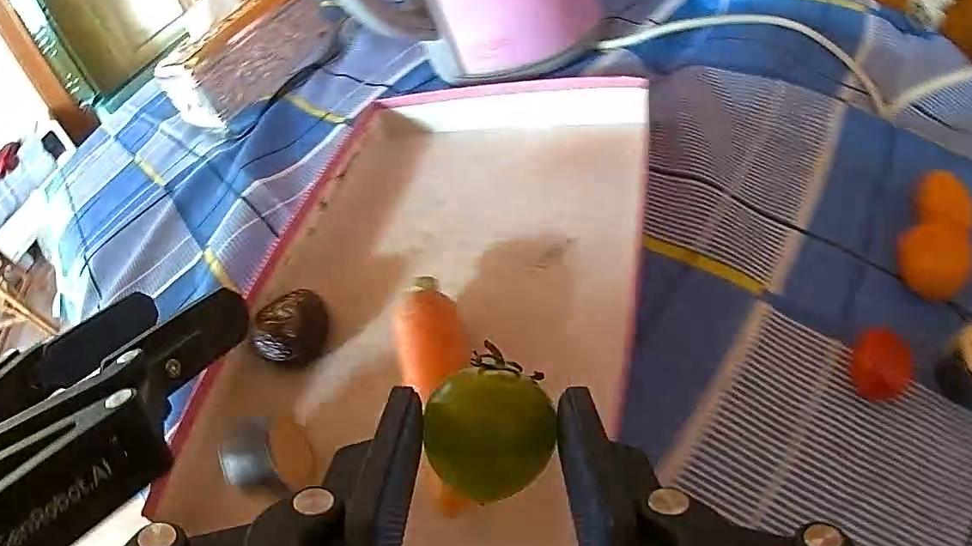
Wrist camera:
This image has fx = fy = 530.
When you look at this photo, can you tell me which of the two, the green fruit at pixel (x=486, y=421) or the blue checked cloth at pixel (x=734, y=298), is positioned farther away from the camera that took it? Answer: The blue checked cloth
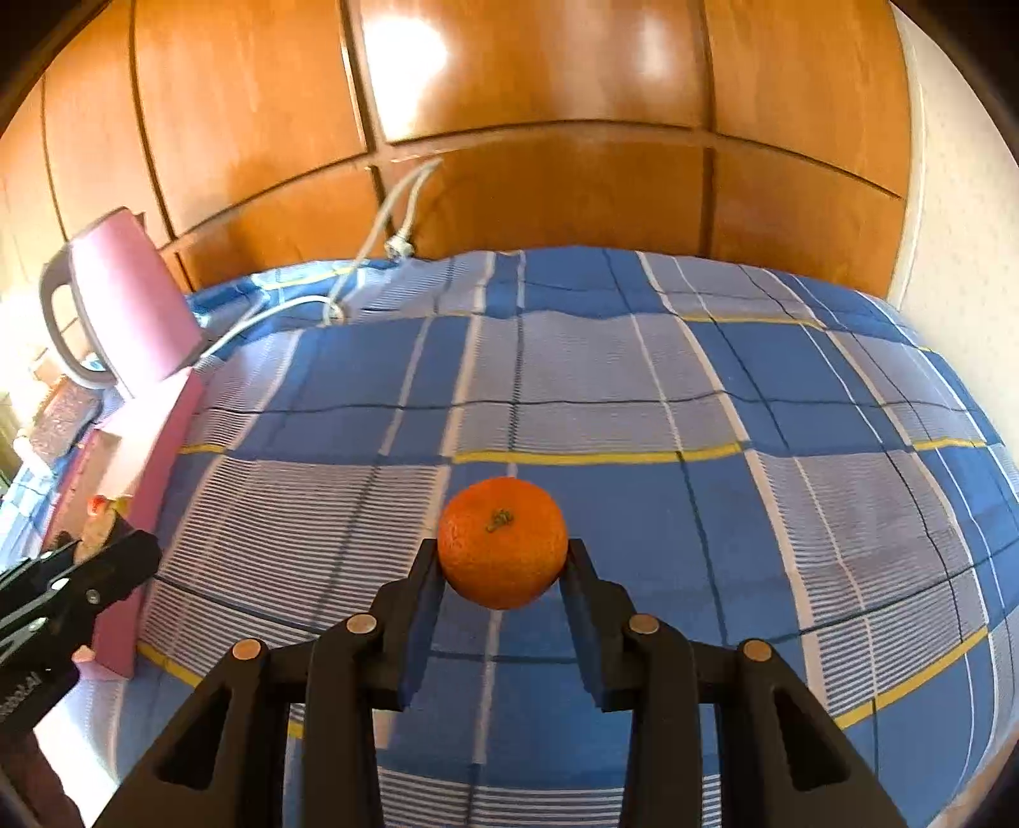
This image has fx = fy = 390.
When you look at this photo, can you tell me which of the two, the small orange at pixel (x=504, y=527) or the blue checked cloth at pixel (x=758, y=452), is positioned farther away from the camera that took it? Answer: The blue checked cloth
